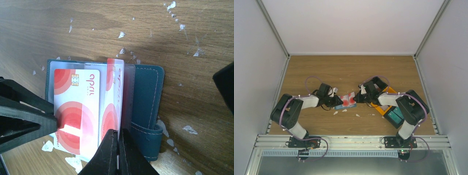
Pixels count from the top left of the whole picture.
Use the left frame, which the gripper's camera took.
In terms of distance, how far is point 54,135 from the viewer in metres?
0.155

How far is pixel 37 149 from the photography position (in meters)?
0.226

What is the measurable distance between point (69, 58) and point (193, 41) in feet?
0.455

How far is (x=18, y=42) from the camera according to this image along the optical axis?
295 millimetres

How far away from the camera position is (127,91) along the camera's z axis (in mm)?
110

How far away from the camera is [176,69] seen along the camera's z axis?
0.097m

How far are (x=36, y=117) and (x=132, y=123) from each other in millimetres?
91

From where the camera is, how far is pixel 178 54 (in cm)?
9.6

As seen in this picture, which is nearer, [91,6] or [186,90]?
[186,90]

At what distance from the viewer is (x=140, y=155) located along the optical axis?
6.1cm

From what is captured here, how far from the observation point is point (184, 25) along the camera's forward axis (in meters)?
0.094

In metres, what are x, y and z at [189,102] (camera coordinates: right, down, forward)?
(0.046, 0.009, 0.091)

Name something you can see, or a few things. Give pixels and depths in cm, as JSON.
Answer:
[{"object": "blue card holder", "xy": [146, 94], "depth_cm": 10.7}]

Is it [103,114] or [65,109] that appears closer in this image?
[103,114]

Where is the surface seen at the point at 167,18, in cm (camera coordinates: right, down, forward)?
(3.6, -5.0, 10.1)

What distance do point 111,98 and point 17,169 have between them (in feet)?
0.990

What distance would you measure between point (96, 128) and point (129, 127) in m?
0.034

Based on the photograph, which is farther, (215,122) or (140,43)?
(140,43)
